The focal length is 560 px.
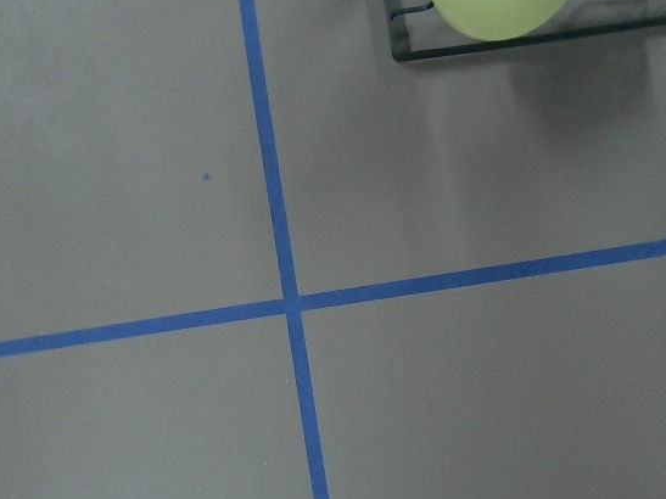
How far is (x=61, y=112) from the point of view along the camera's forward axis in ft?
1.27

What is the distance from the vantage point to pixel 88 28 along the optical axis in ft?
1.26

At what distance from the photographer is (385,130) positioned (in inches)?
14.54

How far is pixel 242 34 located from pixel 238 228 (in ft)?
0.42

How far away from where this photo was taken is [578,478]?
36.3cm

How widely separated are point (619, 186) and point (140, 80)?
32.2cm

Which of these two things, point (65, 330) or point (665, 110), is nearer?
point (665, 110)

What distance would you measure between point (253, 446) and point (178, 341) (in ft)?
0.28

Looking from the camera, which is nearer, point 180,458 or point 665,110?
point 665,110

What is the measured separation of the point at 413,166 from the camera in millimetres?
368

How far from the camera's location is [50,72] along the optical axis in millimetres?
389

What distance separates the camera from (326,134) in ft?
1.22

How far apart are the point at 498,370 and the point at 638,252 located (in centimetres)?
11.7

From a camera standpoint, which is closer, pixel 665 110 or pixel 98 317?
pixel 665 110

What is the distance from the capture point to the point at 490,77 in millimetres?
363

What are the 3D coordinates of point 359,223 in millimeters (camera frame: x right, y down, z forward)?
(18, -17, 372)

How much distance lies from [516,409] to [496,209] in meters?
0.13

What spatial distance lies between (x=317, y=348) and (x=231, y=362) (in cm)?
5.8

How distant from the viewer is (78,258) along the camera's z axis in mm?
390

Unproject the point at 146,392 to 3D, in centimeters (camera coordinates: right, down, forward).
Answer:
(-12.6, 9.7, 38.7)

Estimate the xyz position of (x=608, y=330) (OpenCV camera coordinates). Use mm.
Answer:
(176, 52, 359)
